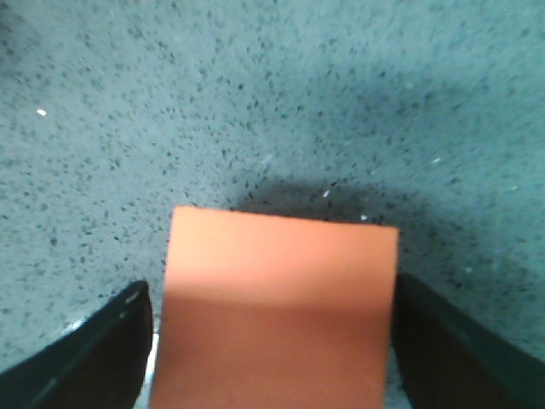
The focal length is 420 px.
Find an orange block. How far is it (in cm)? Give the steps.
Position in the image: (277, 302)
Endpoints: (163, 307), (388, 328)
Apparent size = sqrt((388 - 163)^2 + (328 - 307)^2) = 226 px
True size ≈ 5.8 cm
Distance = focal length * true size / apparent size = 420 * 5.8 / 226 = 10.8 cm
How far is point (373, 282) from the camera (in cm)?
10.8
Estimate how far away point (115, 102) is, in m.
0.180
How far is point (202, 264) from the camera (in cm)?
11.0
